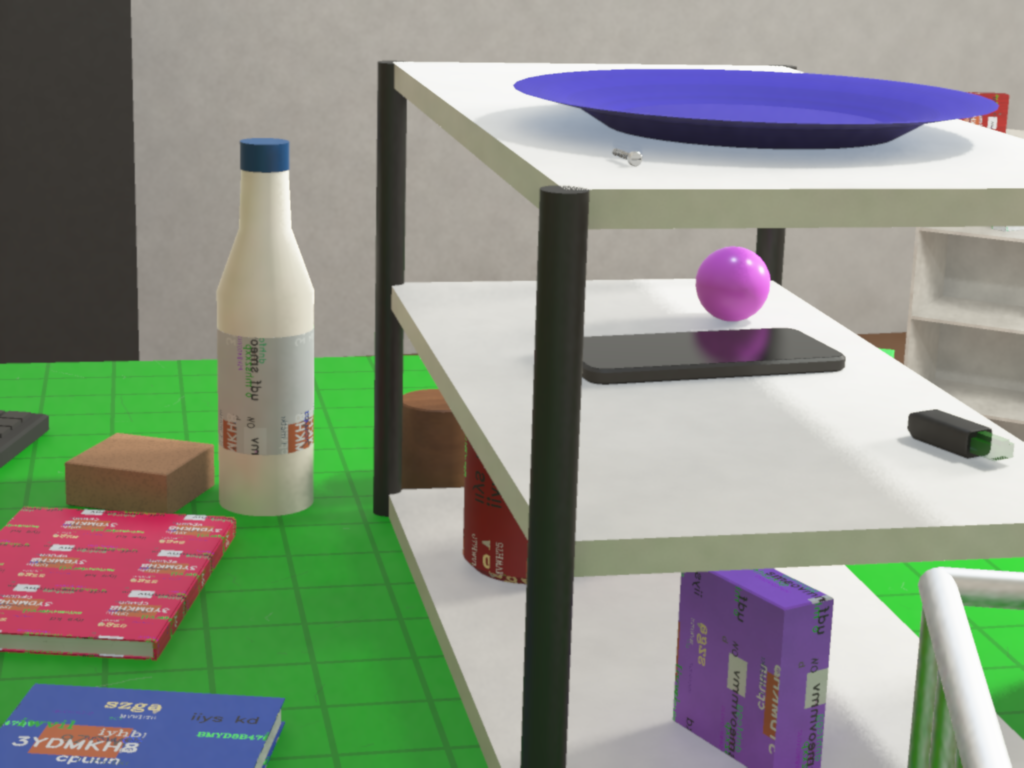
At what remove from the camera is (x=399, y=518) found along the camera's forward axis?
112.0 centimetres

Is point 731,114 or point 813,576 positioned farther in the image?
point 813,576

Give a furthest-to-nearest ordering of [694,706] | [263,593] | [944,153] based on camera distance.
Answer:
[263,593], [694,706], [944,153]

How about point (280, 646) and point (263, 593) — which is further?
point (263, 593)

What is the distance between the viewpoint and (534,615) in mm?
699

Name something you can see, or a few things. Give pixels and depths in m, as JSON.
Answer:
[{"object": "box", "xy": [754, 665], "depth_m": 0.803}]

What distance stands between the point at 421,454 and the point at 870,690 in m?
0.39

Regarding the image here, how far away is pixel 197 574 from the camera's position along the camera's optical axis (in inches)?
40.64

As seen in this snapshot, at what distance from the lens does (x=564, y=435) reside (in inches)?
26.72

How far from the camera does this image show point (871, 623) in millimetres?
982

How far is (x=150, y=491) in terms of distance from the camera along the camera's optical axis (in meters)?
1.15

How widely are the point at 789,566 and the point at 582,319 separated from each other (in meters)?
0.13

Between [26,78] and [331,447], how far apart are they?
2.62 meters

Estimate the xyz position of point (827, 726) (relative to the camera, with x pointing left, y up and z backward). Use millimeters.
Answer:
(-146, -159, -859)

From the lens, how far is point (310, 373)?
115.9 cm

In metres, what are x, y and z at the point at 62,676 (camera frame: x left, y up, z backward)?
(0.224, -0.146, -0.922)

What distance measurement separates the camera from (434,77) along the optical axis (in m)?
1.02

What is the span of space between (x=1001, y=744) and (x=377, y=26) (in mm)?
3930
